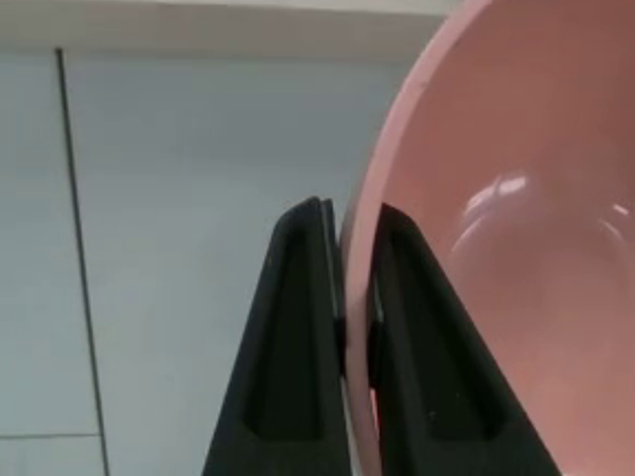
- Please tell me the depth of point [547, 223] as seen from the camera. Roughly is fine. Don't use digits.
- Sixteen centimetres.
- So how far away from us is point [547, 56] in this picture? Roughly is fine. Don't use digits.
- Thirteen centimetres.
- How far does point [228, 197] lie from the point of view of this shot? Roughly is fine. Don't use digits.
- Twenty-nine centimetres.
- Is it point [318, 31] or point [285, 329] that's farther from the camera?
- Point [318, 31].
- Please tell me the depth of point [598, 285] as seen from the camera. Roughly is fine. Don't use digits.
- Sixteen centimetres.
